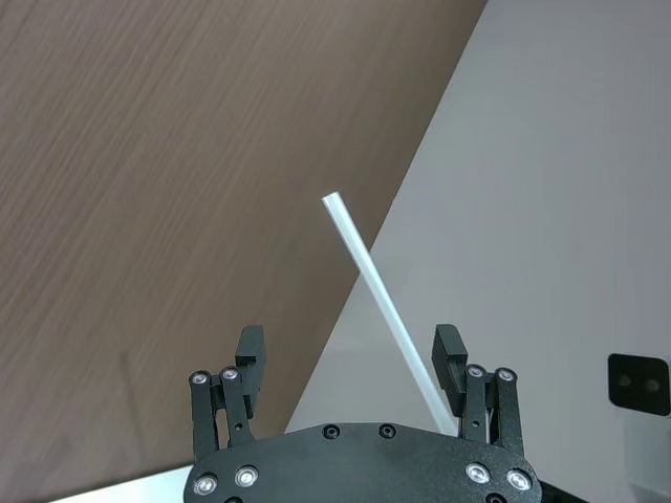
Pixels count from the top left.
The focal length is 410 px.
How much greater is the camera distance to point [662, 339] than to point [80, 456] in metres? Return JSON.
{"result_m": 0.095}
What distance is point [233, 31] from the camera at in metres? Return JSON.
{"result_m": 0.353}
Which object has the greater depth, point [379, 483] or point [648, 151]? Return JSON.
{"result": "point [648, 151]"}
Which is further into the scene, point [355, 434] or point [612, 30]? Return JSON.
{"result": "point [612, 30]"}
